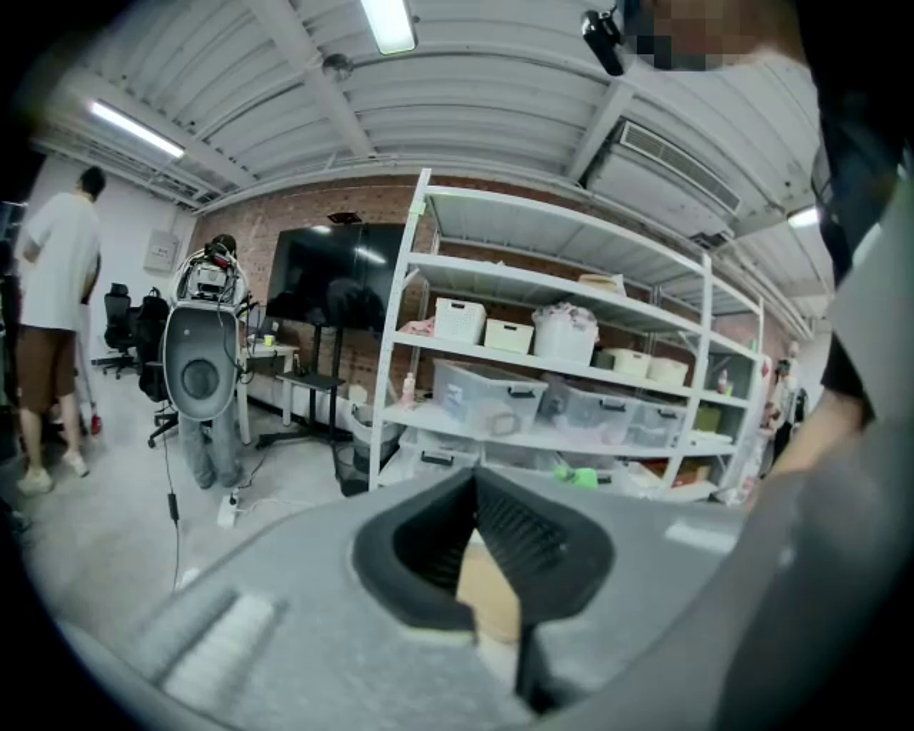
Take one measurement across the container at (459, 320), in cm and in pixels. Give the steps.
Actual span ≈ 24.5 cm
Edges: (436, 317), (483, 325)
Apparent span = √((483 − 436)² + (325 − 317)²) = 48 px
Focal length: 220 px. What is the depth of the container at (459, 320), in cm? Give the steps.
Depth = focal length × actual span / apparent span = 220 × 24.5 / 48 = 112.3 cm
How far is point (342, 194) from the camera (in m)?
1.565
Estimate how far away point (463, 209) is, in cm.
111.2
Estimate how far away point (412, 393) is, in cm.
110.8
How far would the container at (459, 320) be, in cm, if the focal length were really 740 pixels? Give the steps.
Depth = focal length × actual span / apparent span = 740 × 24.5 / 48 = 377.7 cm
